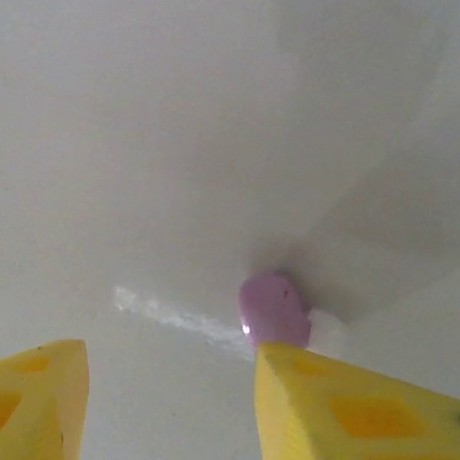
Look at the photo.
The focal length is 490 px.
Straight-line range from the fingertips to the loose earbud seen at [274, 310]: 3.3 cm.
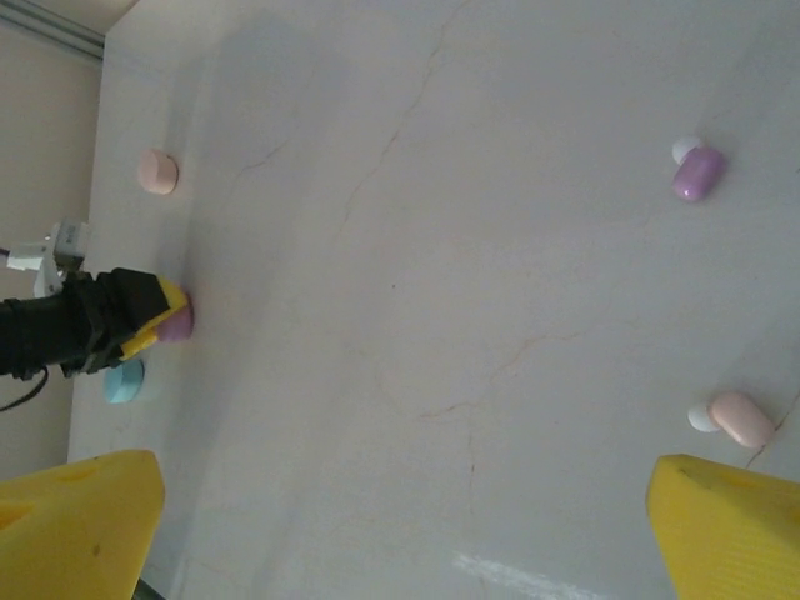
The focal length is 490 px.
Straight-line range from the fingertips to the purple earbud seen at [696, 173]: 18.1 cm.
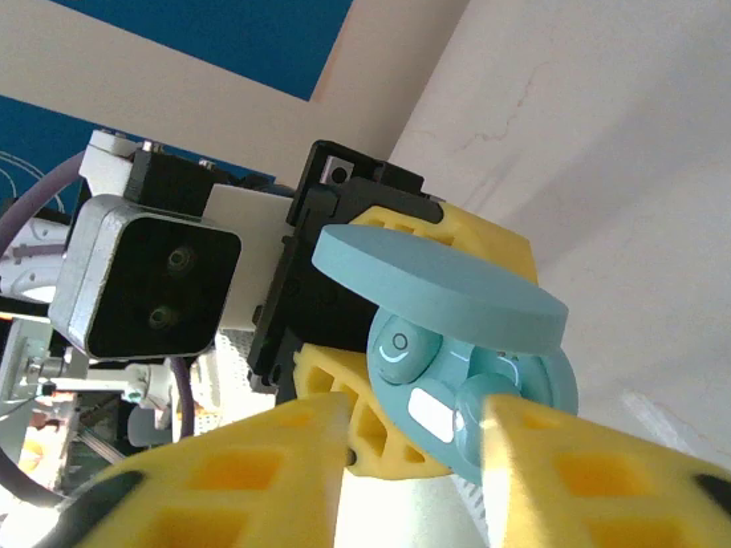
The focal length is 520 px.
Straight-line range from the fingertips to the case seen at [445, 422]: 2.5 cm.
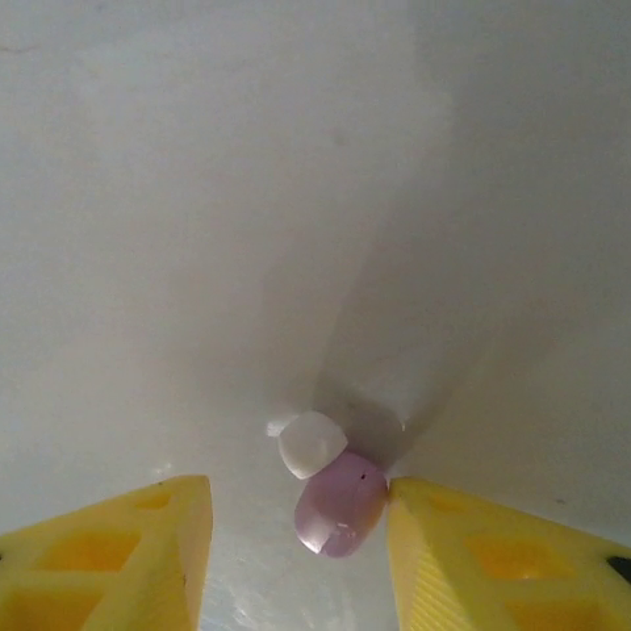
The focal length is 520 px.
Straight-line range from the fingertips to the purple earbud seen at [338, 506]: 0.8 cm.
